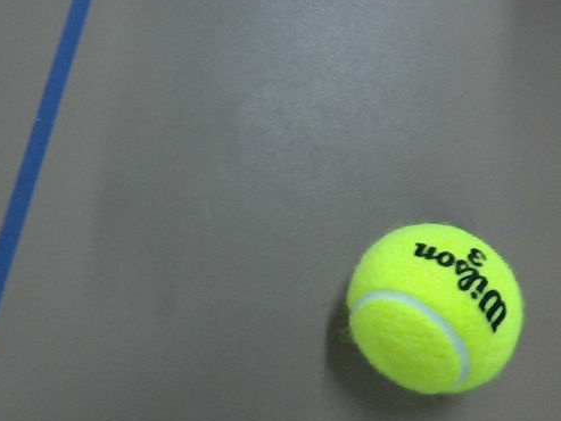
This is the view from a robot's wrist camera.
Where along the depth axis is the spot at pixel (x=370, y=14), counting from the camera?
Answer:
28.5 cm
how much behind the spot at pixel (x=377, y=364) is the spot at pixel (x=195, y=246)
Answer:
4.2 cm
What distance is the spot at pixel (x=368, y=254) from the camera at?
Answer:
22.3 cm
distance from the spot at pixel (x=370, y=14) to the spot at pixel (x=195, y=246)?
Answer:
15.8 cm
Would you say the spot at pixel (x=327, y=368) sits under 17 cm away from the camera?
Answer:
no
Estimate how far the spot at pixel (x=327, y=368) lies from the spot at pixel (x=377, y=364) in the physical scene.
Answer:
4.2 cm
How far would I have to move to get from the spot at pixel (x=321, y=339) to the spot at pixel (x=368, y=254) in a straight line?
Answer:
5.2 cm
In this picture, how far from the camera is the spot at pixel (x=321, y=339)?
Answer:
24.8 cm
